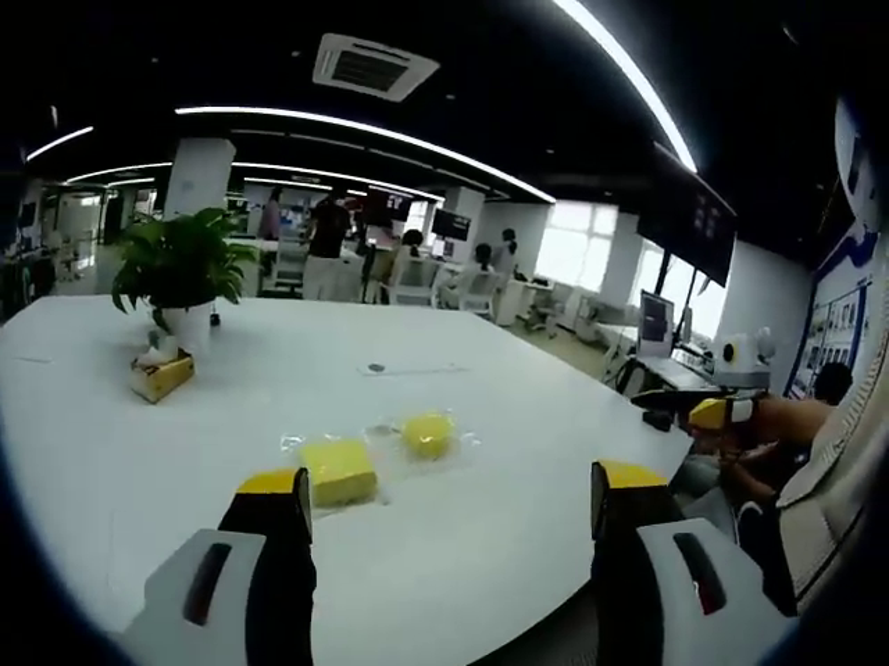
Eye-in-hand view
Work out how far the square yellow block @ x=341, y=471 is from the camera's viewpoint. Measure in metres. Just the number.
0.306
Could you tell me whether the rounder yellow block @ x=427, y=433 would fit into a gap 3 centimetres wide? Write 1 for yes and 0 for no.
0
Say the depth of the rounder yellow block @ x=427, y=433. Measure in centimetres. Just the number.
43.1
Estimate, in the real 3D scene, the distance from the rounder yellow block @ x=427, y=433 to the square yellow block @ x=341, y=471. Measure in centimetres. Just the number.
15.7
